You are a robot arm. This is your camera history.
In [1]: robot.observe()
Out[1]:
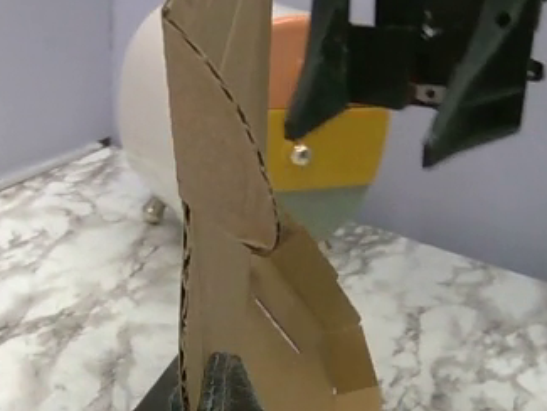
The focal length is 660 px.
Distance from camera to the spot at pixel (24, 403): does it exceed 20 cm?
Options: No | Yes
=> Yes
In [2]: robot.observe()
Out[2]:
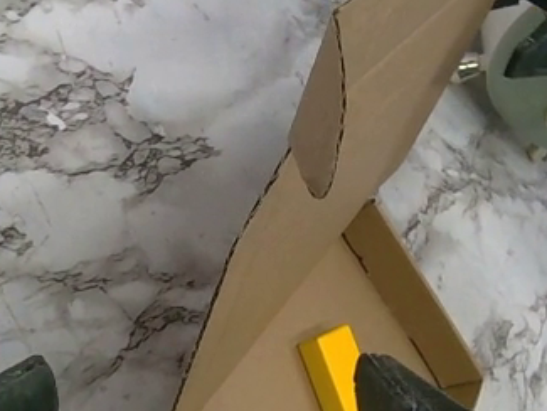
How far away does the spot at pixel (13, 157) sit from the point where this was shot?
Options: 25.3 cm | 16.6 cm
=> 25.3 cm
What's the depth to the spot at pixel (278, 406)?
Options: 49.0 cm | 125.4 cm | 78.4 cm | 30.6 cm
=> 30.6 cm
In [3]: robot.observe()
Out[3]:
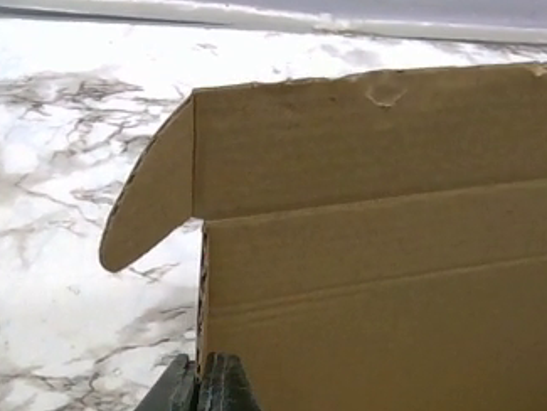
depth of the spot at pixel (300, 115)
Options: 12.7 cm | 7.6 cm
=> 12.7 cm
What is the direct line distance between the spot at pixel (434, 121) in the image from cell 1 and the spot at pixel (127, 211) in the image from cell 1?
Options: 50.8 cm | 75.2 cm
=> 50.8 cm
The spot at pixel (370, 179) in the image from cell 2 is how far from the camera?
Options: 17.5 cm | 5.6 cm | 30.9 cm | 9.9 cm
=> 30.9 cm
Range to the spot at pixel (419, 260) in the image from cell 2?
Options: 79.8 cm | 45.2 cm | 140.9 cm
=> 45.2 cm
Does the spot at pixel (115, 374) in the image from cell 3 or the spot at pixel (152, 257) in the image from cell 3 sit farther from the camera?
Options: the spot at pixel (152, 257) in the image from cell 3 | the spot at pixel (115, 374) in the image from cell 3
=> the spot at pixel (152, 257) in the image from cell 3
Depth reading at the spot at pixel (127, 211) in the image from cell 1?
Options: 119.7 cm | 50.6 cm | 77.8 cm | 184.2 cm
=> 77.8 cm
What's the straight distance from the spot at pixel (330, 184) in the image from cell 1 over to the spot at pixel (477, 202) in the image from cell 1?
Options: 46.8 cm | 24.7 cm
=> 24.7 cm
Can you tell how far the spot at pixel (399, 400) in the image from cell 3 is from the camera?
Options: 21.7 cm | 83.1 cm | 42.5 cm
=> 21.7 cm
